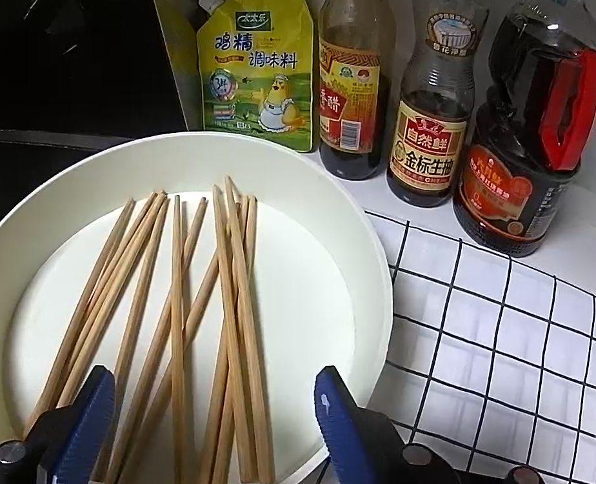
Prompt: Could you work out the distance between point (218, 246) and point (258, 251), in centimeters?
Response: Around 3.0 centimeters

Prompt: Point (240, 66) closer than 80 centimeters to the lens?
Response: Yes

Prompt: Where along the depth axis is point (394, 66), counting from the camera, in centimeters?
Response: Around 30.9 centimeters

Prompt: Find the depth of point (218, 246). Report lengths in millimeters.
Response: Around 293 millimeters

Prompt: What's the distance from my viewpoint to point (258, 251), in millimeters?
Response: Around 295 millimeters

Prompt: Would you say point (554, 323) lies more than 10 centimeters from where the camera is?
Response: Yes

